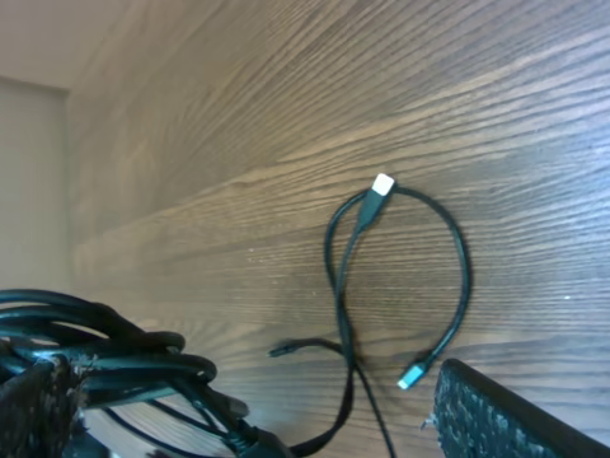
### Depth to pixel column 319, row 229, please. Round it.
roughly 37 cm

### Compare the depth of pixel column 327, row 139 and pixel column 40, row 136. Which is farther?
pixel column 40, row 136

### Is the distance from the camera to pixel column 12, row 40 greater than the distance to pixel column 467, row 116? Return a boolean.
true

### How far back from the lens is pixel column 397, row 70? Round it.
roughly 31 cm

